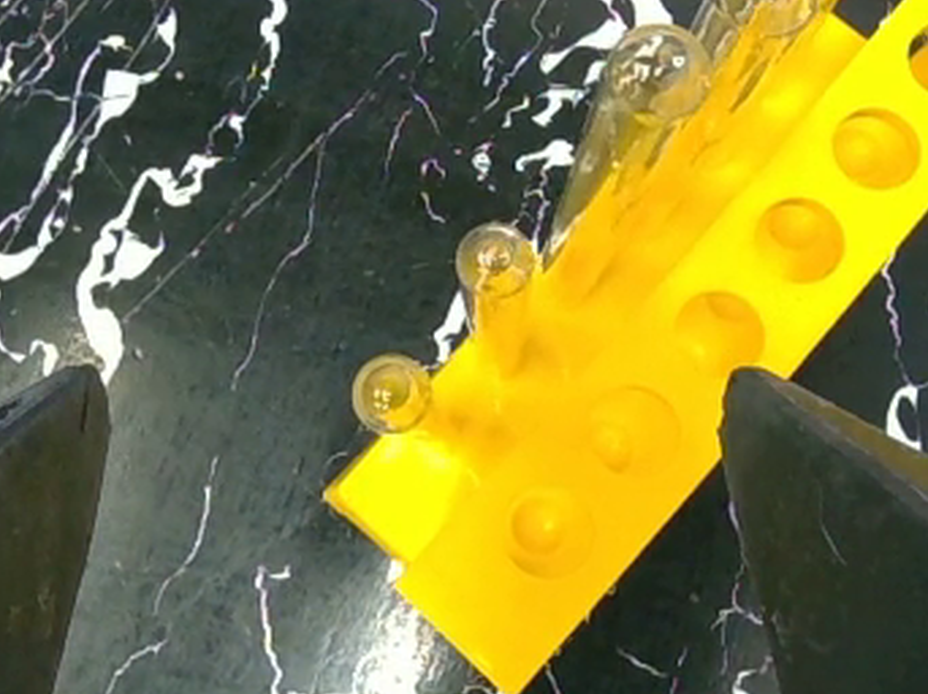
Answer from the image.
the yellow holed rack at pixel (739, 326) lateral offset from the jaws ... 8 cm to the right.
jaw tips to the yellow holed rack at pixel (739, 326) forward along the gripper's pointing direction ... 7 cm.
